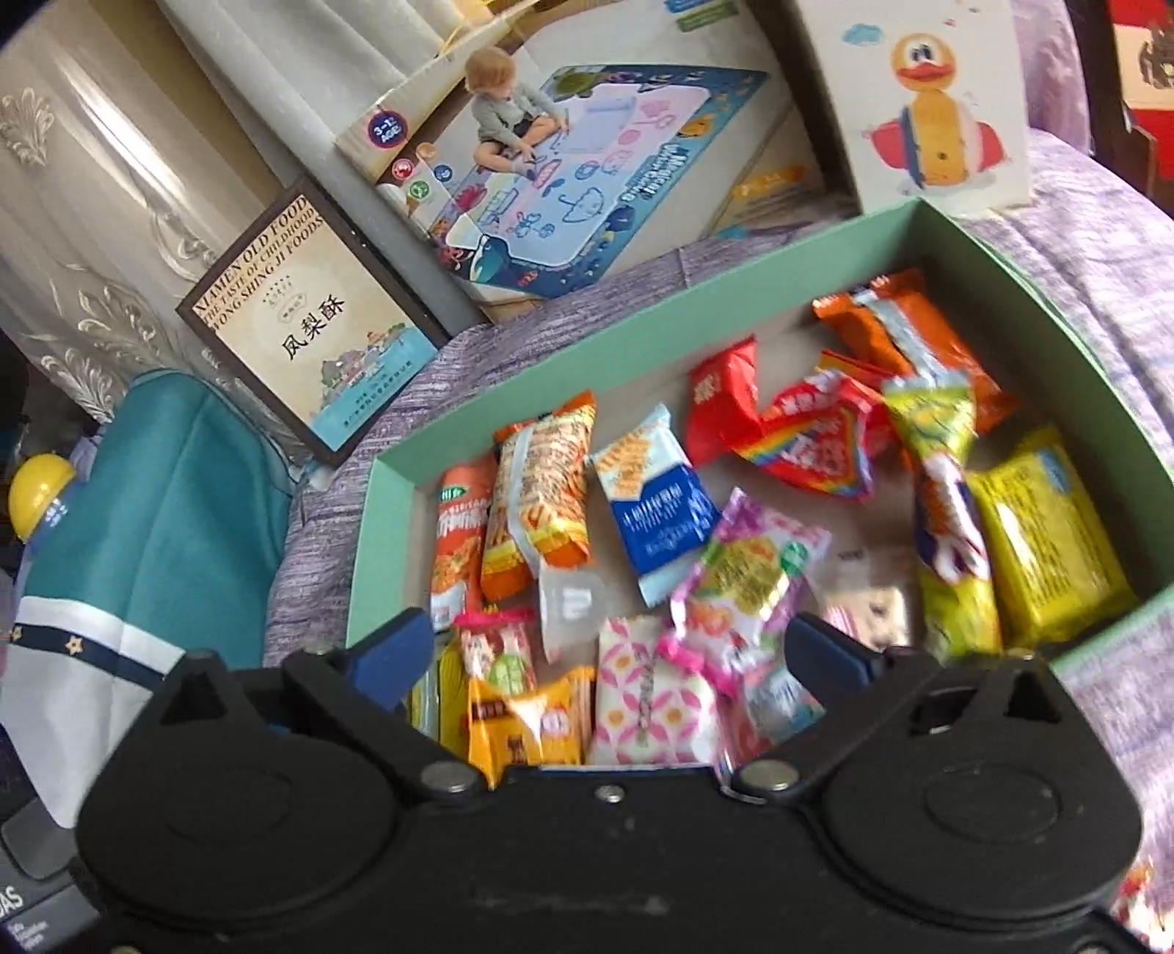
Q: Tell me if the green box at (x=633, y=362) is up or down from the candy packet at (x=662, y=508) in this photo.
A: up
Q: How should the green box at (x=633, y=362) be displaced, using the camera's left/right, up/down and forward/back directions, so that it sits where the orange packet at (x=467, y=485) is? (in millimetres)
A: left: 108, down: 71, forward: 41
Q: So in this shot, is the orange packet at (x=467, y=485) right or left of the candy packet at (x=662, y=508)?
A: left
